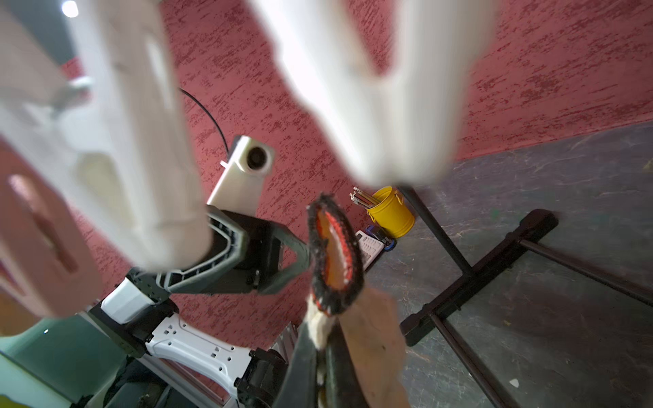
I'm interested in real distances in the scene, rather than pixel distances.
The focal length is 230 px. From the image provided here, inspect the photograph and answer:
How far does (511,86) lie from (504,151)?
157 millimetres

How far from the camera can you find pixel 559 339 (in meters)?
0.274

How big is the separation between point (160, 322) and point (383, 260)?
1.718 ft

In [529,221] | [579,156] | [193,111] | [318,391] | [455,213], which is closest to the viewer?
[318,391]

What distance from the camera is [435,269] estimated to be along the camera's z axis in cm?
48.7

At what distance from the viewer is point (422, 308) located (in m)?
0.411

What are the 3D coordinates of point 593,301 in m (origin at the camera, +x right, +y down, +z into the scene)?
(0.328, 0.116, 0.277)

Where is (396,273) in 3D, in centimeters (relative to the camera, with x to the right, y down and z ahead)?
(18.4, 17.0, 56.5)

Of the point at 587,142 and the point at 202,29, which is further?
the point at 202,29

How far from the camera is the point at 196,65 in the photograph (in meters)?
0.695

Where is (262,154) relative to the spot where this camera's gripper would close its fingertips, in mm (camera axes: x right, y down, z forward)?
(-61, -92, 133)

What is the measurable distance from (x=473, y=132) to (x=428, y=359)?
0.583 meters

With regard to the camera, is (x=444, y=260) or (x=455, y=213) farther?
(x=455, y=213)

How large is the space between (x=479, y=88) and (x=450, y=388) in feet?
1.984

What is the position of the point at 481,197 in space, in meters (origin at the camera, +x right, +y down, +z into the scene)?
(0.379, -0.006, 0.545)

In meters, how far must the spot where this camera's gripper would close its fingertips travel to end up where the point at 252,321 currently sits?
0.748

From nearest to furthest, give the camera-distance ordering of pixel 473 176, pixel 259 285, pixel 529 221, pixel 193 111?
pixel 259 285 < pixel 529 221 < pixel 473 176 < pixel 193 111

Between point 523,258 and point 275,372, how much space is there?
1.515 ft

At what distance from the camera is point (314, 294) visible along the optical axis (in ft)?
0.243

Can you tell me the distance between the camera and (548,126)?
1.722ft

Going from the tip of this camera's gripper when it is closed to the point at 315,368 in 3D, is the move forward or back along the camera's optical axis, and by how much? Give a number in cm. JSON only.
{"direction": "back", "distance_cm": 2.7}

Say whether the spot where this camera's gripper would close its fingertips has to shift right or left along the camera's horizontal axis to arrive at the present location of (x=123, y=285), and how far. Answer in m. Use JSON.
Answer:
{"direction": "left", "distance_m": 0.284}

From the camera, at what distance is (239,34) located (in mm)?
734

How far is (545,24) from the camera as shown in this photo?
1.353 feet

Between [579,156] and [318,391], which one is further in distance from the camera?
[579,156]

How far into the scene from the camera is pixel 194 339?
42.1cm

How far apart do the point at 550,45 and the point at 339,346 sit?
63.4cm
